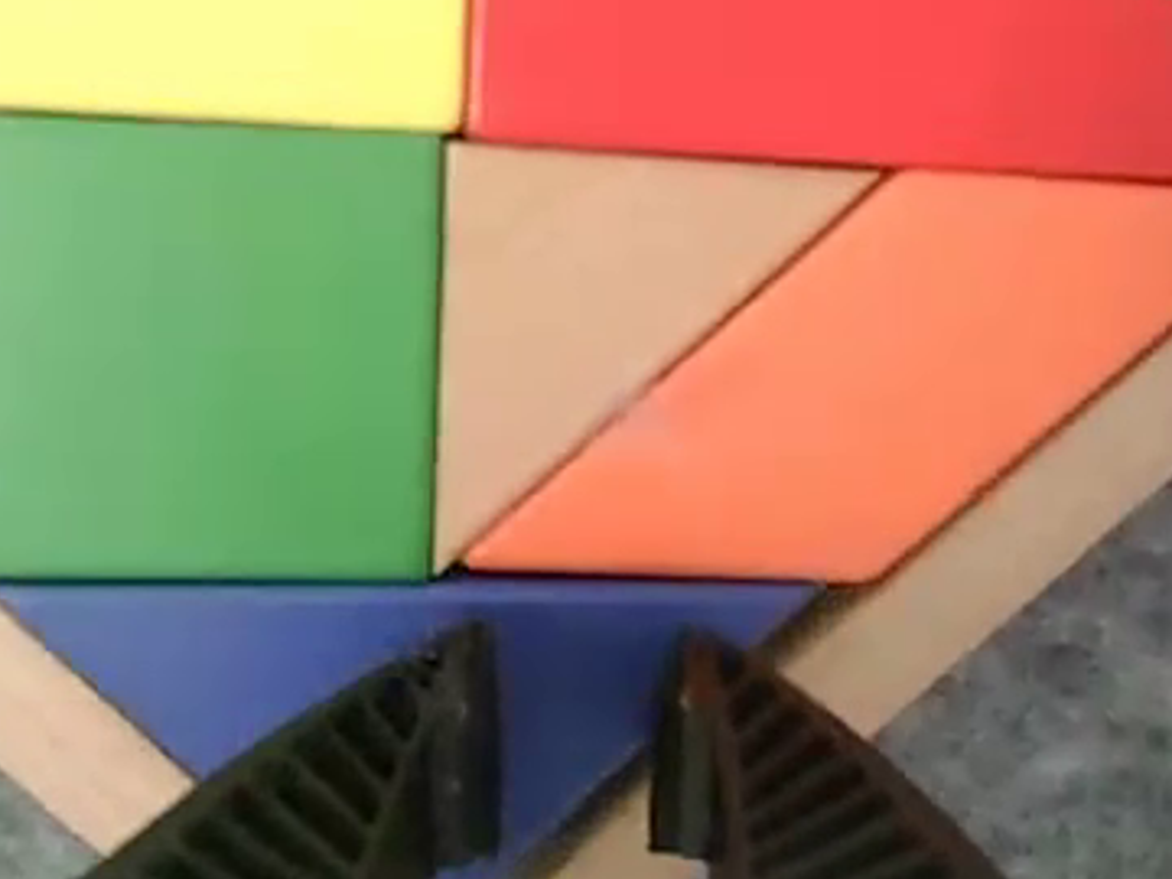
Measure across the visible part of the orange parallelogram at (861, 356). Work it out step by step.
Physical size ≈ 2.5 cm
Opposite edges: (786, 268), (976, 491)
Size in pixels = √((976 − 786)² + (491 − 268)²) = 293 px
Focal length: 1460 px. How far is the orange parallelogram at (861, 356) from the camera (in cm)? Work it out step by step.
Distance = focal length × physical size ÷ size in pixels = 1460 × 2.5 ÷ 293 = 12.5 cm
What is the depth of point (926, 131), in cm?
11.4
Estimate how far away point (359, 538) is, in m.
0.12
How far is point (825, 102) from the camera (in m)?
0.11
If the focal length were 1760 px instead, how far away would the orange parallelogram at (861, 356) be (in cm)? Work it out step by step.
Distance = focal length × physical size ÷ size in pixels = 1760 × 2.5 ÷ 293 = 15.0 cm
